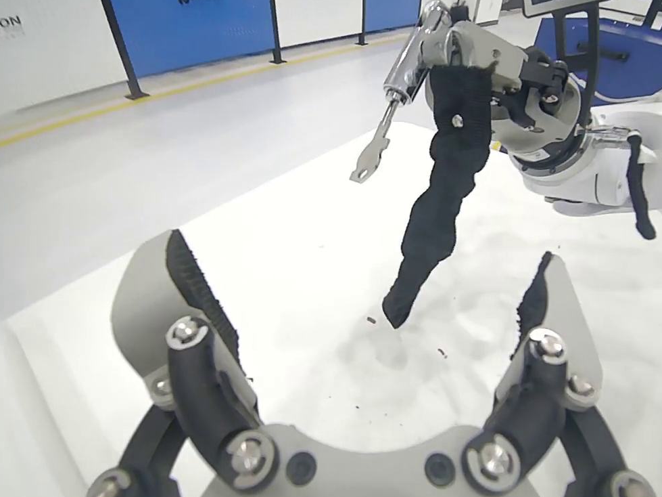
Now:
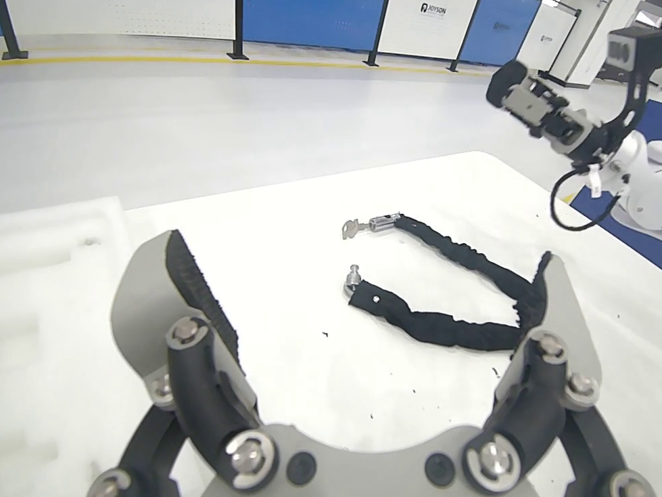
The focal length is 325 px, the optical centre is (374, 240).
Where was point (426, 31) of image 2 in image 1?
[322, 12]
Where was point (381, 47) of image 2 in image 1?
[283, 42]
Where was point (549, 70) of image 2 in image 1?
hidden
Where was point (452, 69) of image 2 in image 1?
[361, 43]
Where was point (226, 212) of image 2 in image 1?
[120, 281]
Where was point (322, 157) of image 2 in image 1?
[254, 172]
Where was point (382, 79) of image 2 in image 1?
[294, 74]
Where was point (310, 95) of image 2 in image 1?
[225, 113]
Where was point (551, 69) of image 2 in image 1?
hidden
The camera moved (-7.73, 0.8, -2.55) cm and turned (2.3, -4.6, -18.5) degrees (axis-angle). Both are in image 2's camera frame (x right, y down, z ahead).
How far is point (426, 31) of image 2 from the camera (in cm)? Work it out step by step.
In image 1: (322, 12)
Lens distortion: too large to triangulate
Depth by eye ≈ 372.0 cm
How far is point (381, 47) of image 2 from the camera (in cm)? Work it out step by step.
In image 1: (283, 42)
Lens distortion: small
Corrected for the turn = (283, 42) rotated by (-2.3, 4.6, 18.5) degrees = (375, 48)
Disparity in x = 375 − 381 = -6 px, too small to triangulate
Depth by eye ≈ 347.9 cm
